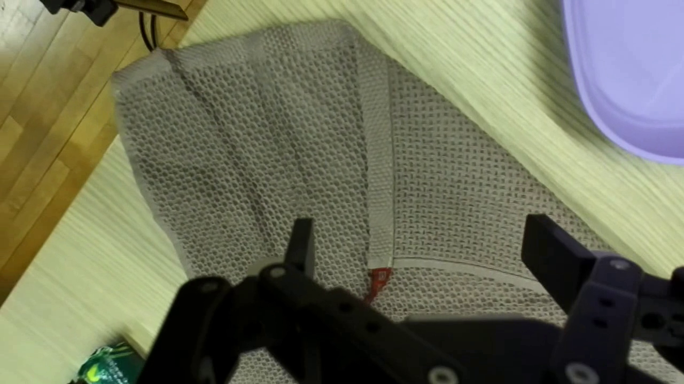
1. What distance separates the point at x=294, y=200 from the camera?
0.270 metres
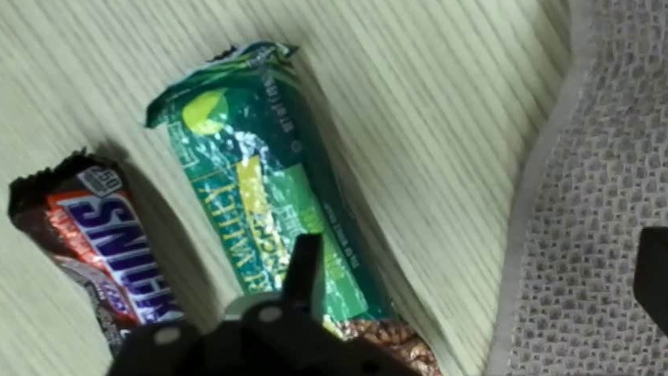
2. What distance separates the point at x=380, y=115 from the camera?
0.190 metres
